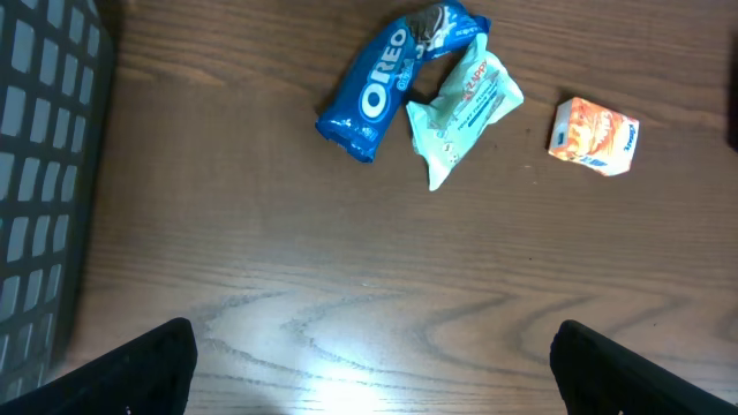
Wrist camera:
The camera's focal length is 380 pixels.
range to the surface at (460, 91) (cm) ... 31.3
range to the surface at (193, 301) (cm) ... 32.6
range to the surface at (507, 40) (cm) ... 36.6
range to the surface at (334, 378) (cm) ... 34.3
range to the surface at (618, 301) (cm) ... 38.2
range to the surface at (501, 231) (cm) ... 36.5
